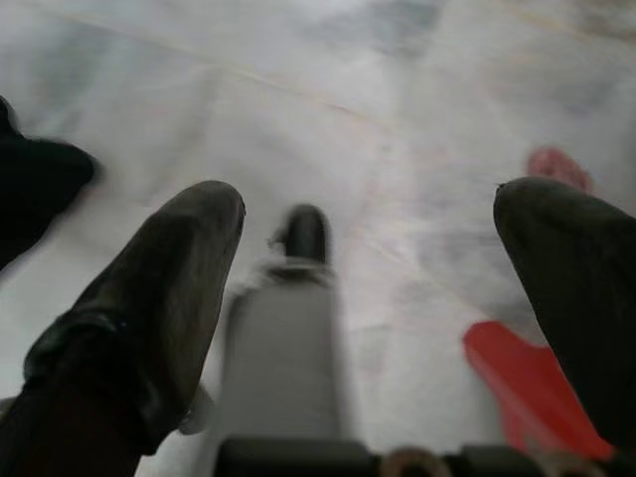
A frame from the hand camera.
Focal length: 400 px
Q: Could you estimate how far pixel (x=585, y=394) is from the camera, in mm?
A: 75 millimetres
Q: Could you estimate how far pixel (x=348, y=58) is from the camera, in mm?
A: 594 millimetres
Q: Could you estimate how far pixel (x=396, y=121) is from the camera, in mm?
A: 608 millimetres
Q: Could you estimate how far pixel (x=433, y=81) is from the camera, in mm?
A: 605 millimetres
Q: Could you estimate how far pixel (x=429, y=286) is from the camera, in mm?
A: 603 millimetres
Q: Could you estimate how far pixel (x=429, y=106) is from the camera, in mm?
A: 608 millimetres
